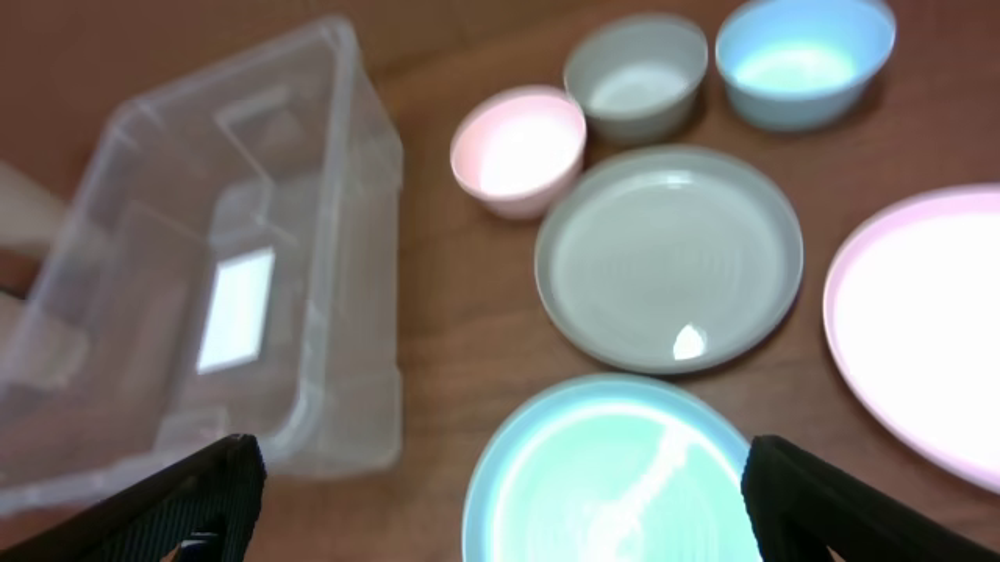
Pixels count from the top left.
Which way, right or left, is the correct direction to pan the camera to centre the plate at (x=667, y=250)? right
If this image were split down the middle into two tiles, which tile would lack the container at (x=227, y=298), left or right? right
